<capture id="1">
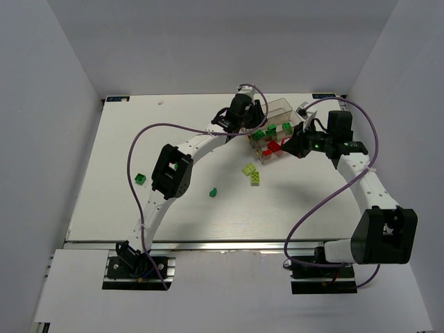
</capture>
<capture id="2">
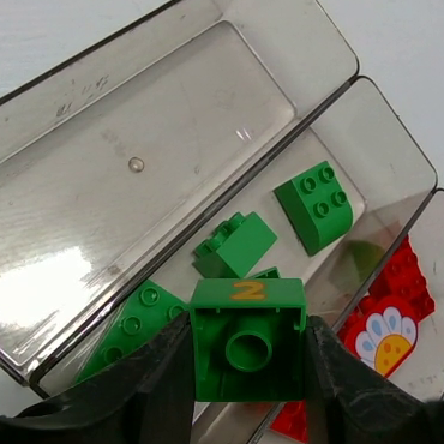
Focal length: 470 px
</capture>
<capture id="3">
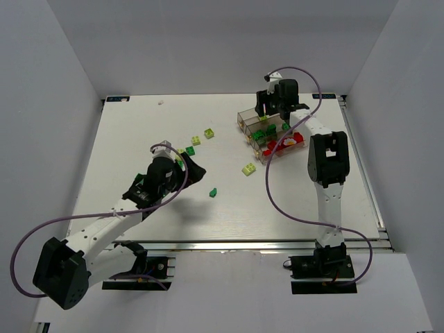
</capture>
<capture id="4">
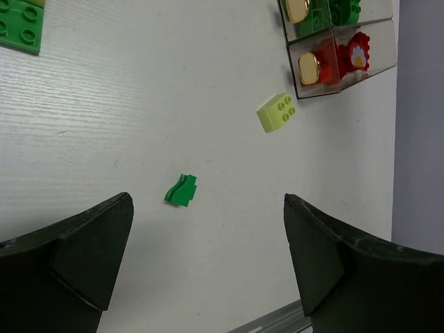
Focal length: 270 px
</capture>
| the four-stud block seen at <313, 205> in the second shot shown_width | 37mm. |
